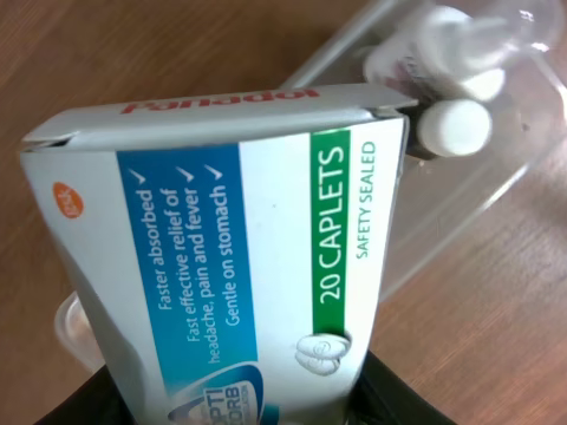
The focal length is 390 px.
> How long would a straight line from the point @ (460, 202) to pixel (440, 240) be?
3.6 cm
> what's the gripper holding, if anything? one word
box
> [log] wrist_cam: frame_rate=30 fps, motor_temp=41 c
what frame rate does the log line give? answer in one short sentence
the log gives a frame rate of 30 fps.
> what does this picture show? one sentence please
a gripper holds a white panadol box with blue and green panels above a brown wooden surface, with a clear container of small bottles behind it.
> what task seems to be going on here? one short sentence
the gripper seems to be picking up or moving a box of panadol.
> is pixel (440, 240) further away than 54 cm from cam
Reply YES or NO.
NO
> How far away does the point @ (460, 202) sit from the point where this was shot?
34.3 cm
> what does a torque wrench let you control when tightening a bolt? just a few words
how tightly it's turned
